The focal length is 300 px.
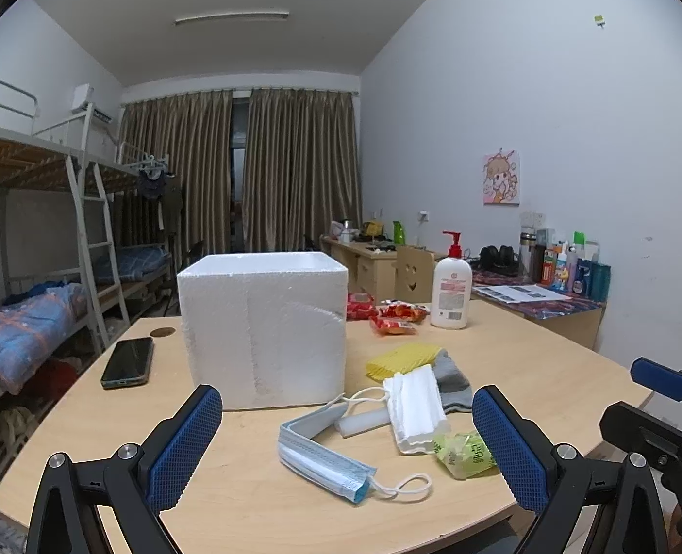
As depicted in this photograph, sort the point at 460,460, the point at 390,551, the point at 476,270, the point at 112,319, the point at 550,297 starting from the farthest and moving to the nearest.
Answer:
the point at 112,319 > the point at 476,270 > the point at 550,297 > the point at 460,460 > the point at 390,551

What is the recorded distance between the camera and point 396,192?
9.220 feet

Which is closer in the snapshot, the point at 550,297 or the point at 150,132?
the point at 550,297

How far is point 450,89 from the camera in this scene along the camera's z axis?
5.779ft

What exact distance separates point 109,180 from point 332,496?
10.404ft

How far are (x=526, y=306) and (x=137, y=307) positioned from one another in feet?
10.459

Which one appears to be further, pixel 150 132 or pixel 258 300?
pixel 150 132

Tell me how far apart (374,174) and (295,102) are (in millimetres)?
1492

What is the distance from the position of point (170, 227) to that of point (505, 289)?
3459mm

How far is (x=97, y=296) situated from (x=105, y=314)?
0.786m

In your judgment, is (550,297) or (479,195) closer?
(550,297)

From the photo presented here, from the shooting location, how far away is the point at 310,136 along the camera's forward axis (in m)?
3.590

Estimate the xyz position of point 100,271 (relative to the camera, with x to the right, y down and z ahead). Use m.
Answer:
(-2.506, -0.111, 2.372)

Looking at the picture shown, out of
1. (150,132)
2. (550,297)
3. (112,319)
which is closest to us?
(550,297)

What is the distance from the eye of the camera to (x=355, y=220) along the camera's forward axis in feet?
12.721

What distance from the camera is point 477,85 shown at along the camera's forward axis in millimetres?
1476

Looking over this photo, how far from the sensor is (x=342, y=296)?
310 mm

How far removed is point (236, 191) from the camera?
3.673 meters

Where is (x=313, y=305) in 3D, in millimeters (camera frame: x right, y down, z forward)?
(-28, 29, 303)

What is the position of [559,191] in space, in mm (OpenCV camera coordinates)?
(987, -413, 1057)

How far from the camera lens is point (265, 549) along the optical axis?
13.8 cm

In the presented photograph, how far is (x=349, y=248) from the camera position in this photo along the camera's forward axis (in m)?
2.381

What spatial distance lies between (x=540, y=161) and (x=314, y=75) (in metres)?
3.477
